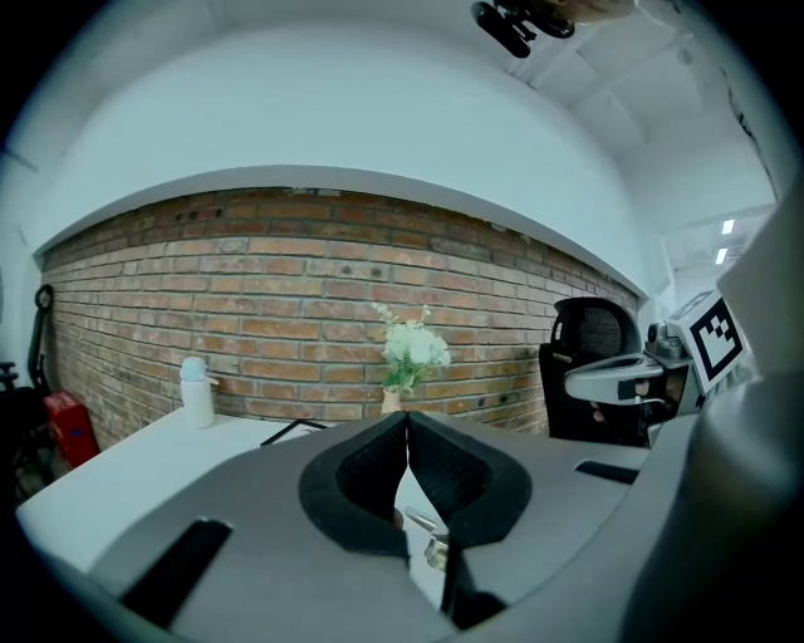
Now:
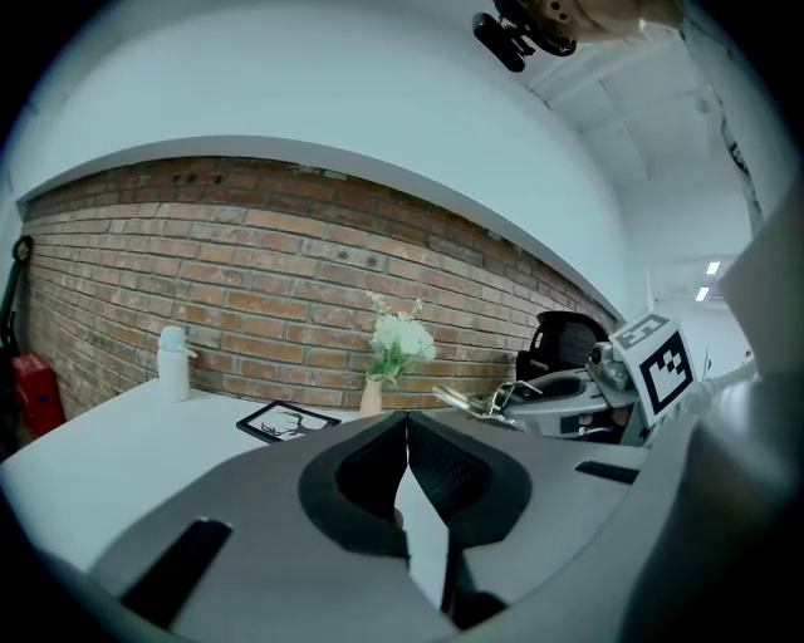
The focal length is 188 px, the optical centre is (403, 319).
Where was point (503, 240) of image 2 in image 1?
[508, 231]
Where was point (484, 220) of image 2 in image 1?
[485, 213]
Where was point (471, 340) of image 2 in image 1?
[489, 339]
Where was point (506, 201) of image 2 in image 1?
[505, 191]
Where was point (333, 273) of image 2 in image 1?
[340, 289]
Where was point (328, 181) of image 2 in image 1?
[323, 199]
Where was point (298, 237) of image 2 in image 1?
[301, 259]
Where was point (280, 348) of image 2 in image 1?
[297, 368]
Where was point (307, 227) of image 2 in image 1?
[308, 248]
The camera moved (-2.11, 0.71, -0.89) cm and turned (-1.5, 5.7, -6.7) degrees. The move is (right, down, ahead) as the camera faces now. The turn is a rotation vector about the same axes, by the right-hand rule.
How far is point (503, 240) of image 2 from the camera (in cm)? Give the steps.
In image 1: (508, 231)
Lens distortion: too large to triangulate
Depth by eye ~ 69.6 cm
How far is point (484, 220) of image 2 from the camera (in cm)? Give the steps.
In image 1: (485, 213)
Lens distortion: too large to triangulate
Depth by eye ~ 56.2 cm
